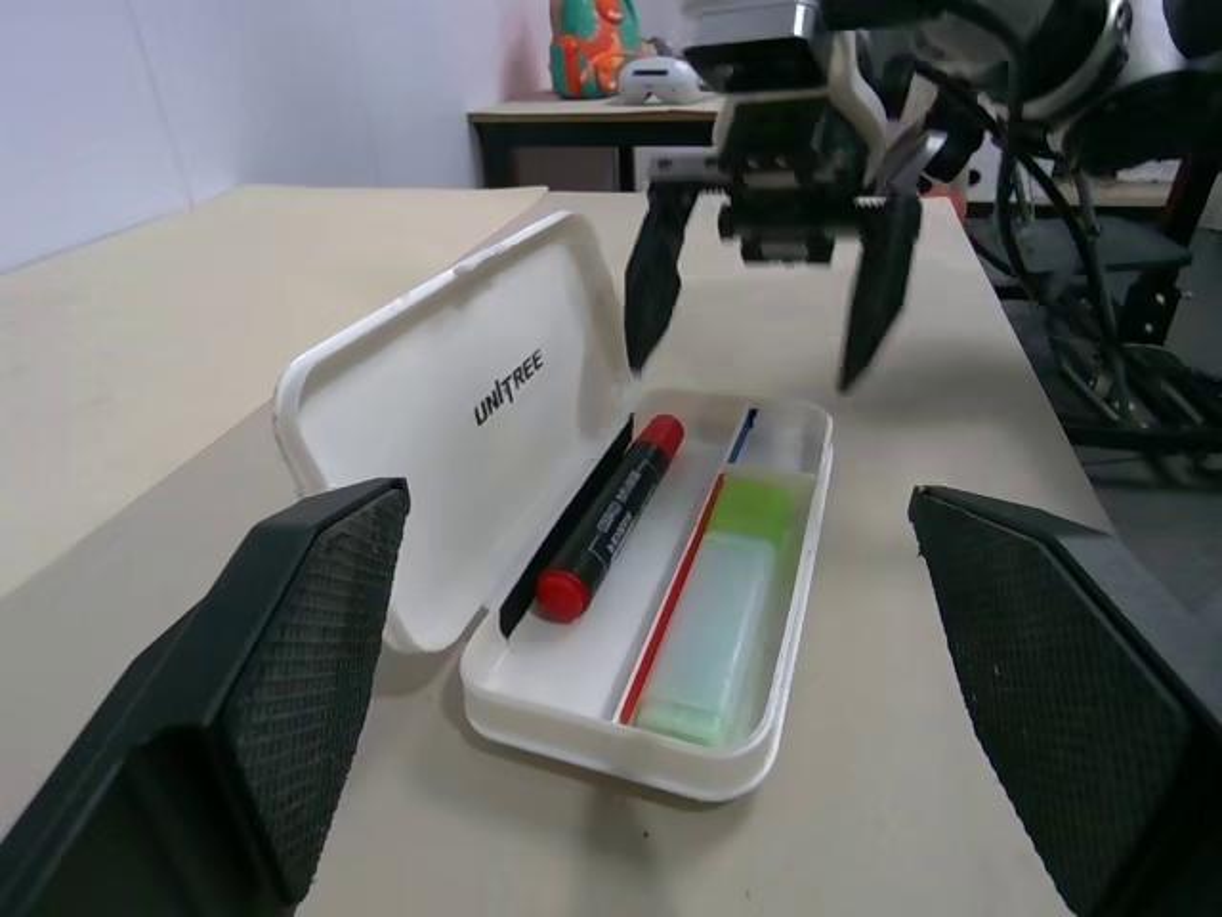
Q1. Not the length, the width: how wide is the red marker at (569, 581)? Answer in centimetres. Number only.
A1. 1.5

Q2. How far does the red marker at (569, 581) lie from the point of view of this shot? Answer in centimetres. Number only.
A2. 21.5

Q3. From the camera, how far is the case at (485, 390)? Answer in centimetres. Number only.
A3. 22.8

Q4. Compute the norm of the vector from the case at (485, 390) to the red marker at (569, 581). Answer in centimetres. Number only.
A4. 6.3

